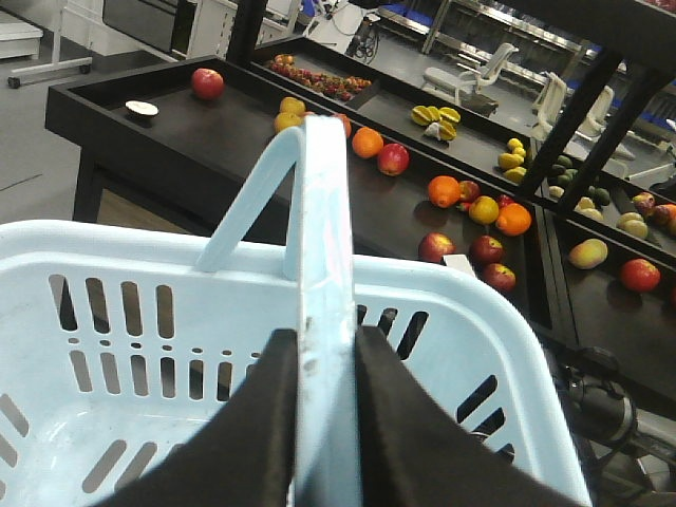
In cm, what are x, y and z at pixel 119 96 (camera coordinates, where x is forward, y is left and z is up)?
(128.9, 50.3, 33.3)

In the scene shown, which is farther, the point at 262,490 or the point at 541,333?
the point at 541,333

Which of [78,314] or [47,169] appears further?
[47,169]

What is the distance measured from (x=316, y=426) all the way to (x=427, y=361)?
0.191 meters

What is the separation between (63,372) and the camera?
300mm

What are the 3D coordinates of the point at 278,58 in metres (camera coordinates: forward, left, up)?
(2.074, 0.185, 0.688)

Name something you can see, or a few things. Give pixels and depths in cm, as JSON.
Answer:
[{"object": "black tables", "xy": [127, 138], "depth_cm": 109.1}]

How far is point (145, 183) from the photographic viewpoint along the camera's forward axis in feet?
3.735

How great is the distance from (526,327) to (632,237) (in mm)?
1624

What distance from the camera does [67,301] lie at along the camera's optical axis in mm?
271

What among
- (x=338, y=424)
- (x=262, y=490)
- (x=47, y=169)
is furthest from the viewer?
(x=47, y=169)

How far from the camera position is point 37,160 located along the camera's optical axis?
85.12 inches

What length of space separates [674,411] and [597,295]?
0.448 metres

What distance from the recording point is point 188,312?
0.268 metres

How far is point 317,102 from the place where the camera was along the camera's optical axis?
5.714 feet

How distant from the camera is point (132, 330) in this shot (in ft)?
0.989

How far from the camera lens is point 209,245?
238 millimetres

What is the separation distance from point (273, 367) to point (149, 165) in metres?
1.082
